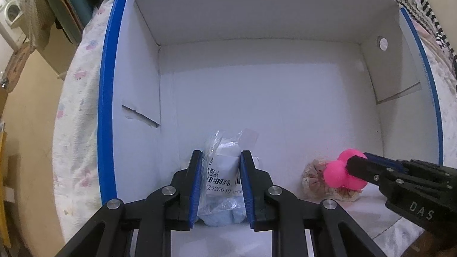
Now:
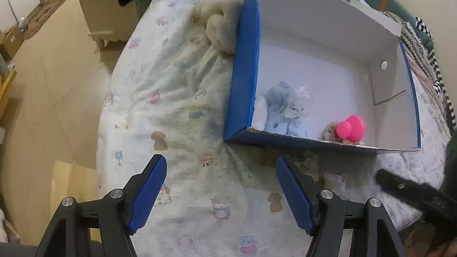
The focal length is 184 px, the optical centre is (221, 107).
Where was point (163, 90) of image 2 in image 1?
[91, 167]
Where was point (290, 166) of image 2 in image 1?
on the gripper
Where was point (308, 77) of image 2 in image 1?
[269, 101]
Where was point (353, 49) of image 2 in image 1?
[335, 31]
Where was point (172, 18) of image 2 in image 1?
[91, 64]
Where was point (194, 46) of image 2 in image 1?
hidden
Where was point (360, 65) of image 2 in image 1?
[349, 50]
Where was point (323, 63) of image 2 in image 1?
[292, 67]
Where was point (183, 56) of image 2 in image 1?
hidden
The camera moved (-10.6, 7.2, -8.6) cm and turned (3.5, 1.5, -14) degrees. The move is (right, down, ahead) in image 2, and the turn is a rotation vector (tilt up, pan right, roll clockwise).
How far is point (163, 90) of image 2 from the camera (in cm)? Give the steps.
Match in image 1: (91, 167)
Lens distortion: too large to triangulate
Estimated depth ≈ 26.7 cm
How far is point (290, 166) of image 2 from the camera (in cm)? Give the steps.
Match in image 1: it moves with the camera, so can't triangulate
Estimated depth ≈ 9.6 cm
